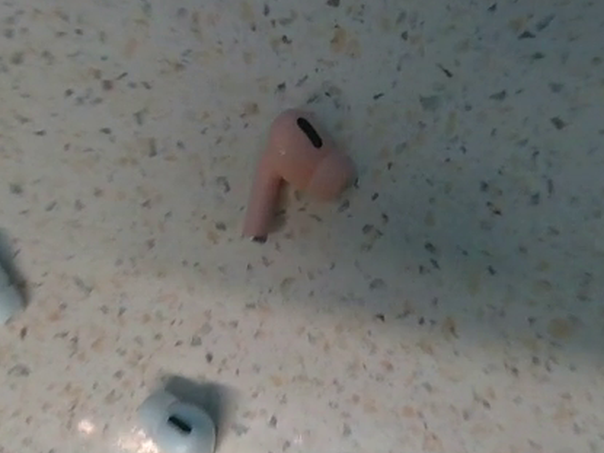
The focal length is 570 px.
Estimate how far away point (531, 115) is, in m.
0.12
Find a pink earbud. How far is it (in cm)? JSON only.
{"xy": [300, 156], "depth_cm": 12.4}
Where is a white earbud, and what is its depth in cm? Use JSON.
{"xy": [181, 428], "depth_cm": 14.5}
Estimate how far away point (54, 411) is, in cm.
17.1
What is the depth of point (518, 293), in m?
0.13
